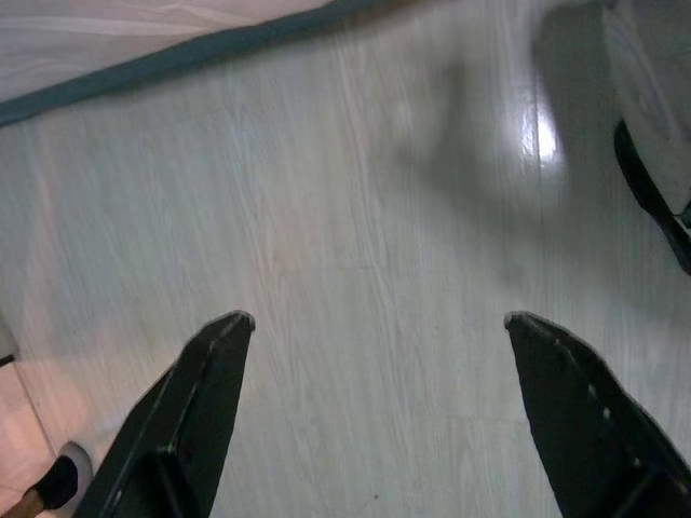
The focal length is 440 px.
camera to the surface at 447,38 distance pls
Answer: 0.449 m
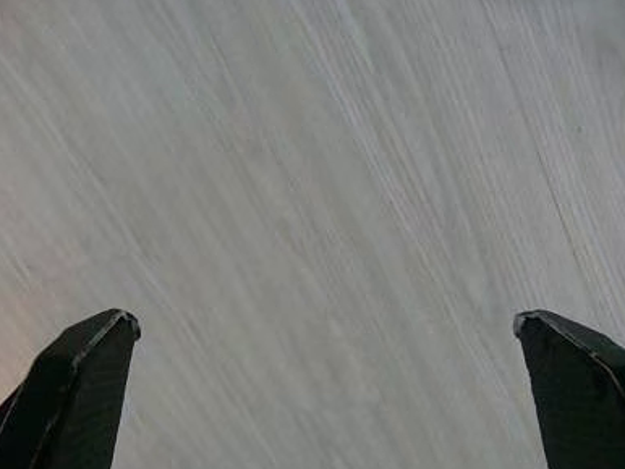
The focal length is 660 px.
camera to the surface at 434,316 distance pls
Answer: 0.567 m
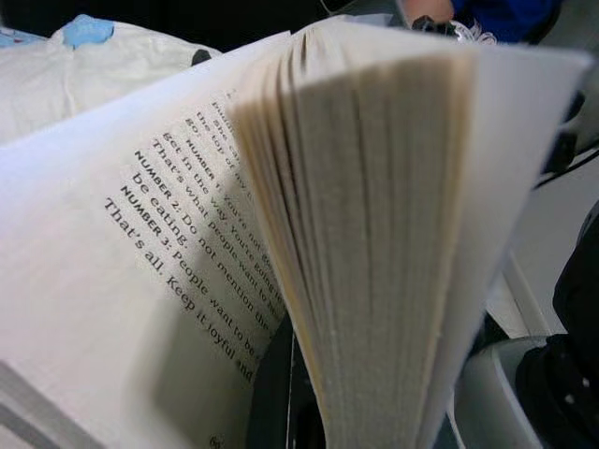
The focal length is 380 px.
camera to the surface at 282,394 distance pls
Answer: 0.064 m
